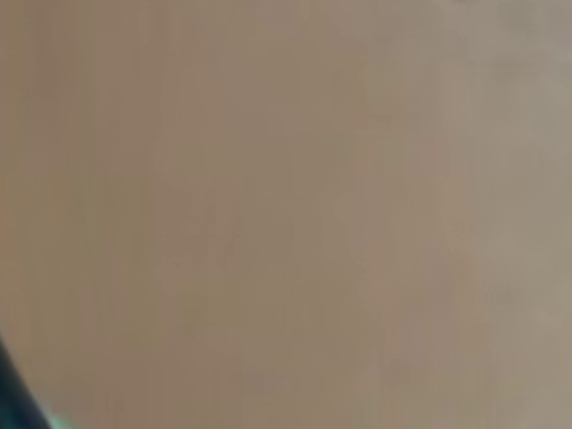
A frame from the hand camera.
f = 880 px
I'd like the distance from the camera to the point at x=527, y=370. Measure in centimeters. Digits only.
59.7
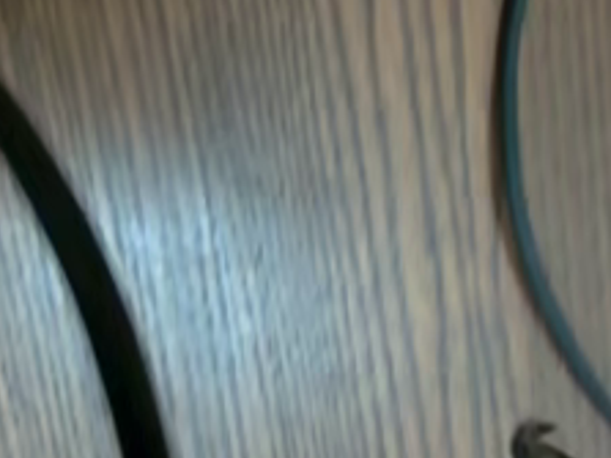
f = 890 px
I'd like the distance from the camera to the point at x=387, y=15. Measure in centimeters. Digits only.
20.5
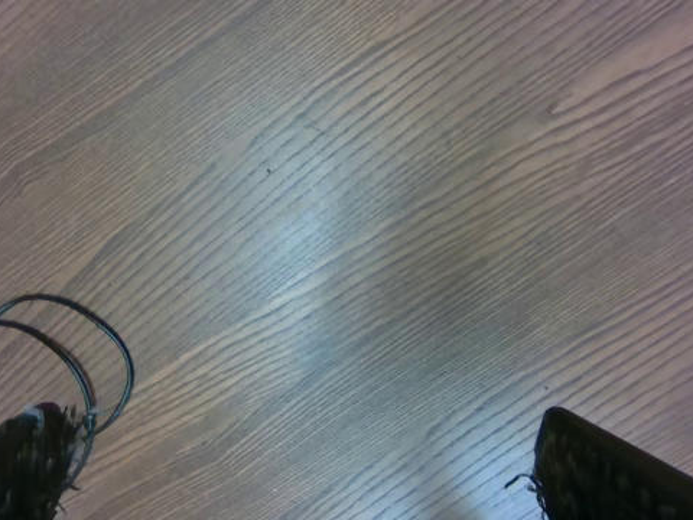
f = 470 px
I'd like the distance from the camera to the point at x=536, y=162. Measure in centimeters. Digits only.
38.2
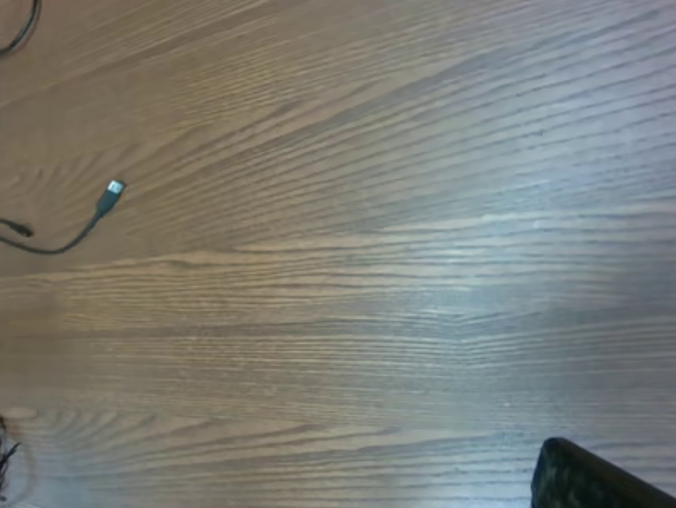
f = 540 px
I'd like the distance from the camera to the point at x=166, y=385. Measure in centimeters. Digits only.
53.5
